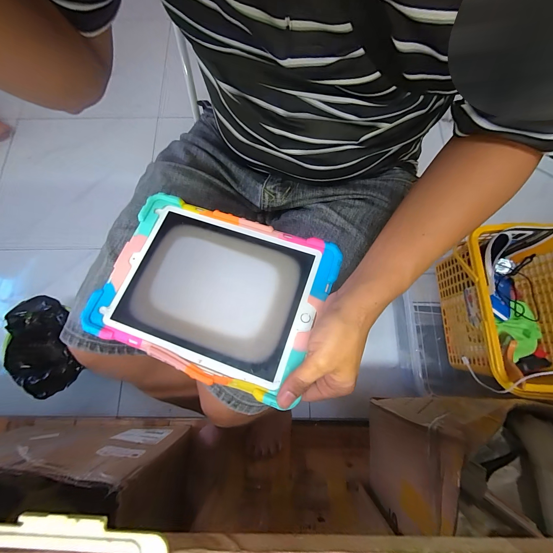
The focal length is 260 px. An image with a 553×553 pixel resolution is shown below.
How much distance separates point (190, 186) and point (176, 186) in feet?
0.06

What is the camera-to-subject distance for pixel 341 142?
11.15 inches

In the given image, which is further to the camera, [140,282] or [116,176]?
[116,176]

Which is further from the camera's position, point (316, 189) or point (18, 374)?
point (18, 374)

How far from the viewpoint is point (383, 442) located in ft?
1.94

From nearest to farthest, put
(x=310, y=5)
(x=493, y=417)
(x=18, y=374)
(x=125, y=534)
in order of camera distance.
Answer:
(x=125, y=534) → (x=310, y=5) → (x=493, y=417) → (x=18, y=374)

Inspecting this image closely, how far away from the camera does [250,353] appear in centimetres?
27.8

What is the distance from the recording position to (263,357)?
276 mm

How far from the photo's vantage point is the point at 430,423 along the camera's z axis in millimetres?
479

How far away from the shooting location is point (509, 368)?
497 millimetres

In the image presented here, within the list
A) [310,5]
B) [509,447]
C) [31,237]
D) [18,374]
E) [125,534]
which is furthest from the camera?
[31,237]

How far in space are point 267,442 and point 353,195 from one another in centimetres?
57.7

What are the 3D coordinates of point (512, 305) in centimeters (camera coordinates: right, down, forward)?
(59.6, 7.3, 65.8)

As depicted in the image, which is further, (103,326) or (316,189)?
(316,189)

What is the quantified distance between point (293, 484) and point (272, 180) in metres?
0.68

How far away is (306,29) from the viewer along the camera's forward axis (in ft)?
0.60

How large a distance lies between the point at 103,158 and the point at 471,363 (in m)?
1.34

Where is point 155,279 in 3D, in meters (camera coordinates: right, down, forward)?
(-0.143, 0.003, 0.308)

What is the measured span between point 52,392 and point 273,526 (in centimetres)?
58.8

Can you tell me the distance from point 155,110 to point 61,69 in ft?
3.47

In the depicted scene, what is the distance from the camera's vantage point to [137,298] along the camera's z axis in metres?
0.30

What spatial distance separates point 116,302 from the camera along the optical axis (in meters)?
0.30

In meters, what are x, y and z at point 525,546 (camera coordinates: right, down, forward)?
(0.143, 0.155, 0.150)
